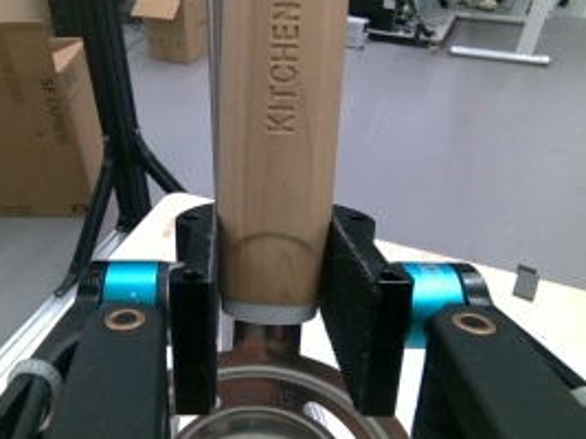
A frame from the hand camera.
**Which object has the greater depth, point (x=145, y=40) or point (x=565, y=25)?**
Point (x=565, y=25).

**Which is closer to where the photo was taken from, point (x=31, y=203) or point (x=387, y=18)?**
Point (x=31, y=203).

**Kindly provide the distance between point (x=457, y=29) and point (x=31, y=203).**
~2.89 metres.

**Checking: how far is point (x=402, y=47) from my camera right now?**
~2.97 metres.

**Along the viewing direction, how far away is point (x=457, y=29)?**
~3.29 metres.

